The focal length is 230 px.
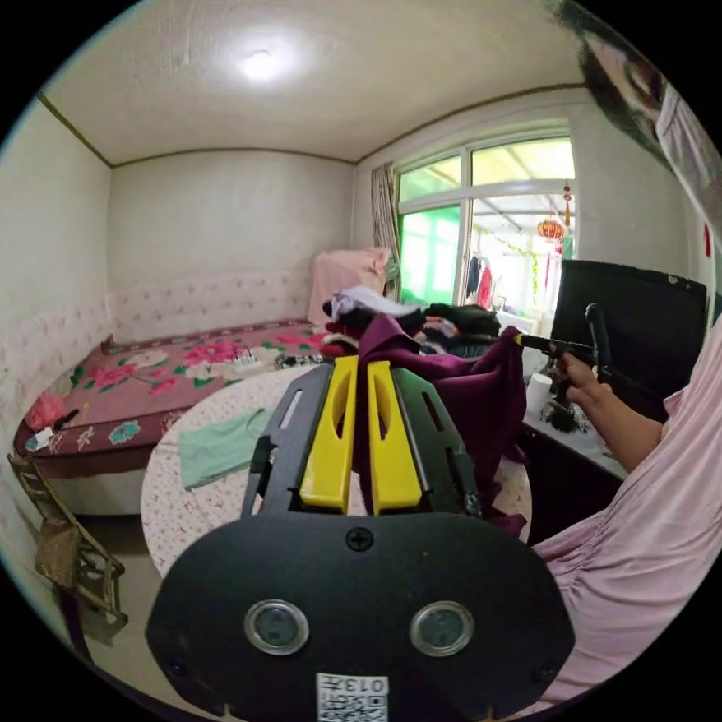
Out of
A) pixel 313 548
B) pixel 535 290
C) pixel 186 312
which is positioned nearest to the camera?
pixel 313 548

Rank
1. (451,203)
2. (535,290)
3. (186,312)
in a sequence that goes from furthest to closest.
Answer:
(535,290) → (186,312) → (451,203)

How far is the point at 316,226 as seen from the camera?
2.39 metres

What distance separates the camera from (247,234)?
2.07 metres

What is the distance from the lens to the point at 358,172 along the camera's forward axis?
226.6 centimetres

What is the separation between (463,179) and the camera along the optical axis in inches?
54.49

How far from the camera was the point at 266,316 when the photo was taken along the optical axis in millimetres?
2479

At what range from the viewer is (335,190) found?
91.32 inches

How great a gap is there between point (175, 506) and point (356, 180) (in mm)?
3231

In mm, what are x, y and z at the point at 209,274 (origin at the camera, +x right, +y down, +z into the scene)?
(-1595, -909, 2034)

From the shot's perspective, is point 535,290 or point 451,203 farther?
point 535,290

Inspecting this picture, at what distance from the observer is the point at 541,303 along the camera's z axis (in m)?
3.20

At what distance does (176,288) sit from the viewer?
74.55 inches

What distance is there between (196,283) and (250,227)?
82.1cm

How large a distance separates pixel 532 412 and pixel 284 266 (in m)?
2.58

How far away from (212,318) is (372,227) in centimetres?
199.2

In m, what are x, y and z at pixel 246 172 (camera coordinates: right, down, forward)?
(-1.212, -1.984, 1.779)

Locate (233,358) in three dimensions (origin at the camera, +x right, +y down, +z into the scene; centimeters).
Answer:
(-88.2, -1.5, 147.2)

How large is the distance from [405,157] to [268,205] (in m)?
1.49

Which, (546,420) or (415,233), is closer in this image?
(546,420)

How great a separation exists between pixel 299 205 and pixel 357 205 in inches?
26.82

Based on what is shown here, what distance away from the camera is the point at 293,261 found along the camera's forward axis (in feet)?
7.98

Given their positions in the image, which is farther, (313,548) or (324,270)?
(324,270)
